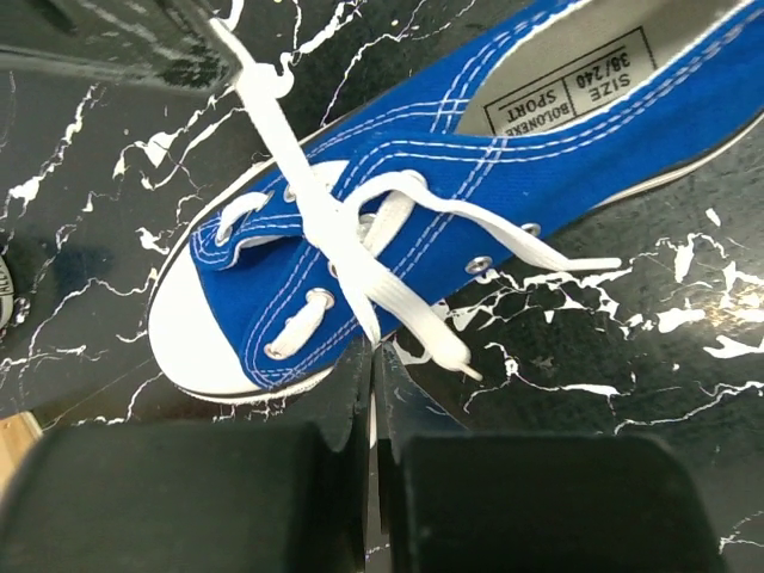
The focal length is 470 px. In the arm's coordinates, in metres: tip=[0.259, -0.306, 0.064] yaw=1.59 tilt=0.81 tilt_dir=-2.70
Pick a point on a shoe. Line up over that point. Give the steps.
Shoe: at (470, 161)
Where the gripper would land: (377, 351)
Gap right in the image ≈ 0.032 m
Gap up in the image ≈ 0.055 m
Image right, in the arm's axes = (cos(yaw), sin(yaw)) = (cos(1.59), sin(1.59)) = (-0.019, 1.000)
Image up, in the arm's axes = (-sin(yaw), cos(yaw)) = (-1.000, -0.019)
Move = gap right · image right + gap up · image up = 0.032 · (-0.019, 1.000) + 0.055 · (-1.000, -0.019) = (-0.056, 0.031) m
Goal = tip + move = (0.259, -0.306) + (-0.056, 0.031) = (0.203, -0.275) m
Length of the move = √((-0.056)² + 0.031²) = 0.064 m
Lined up to begin with (within 0.02 m)? 0.064 ≥ 0.02, so no
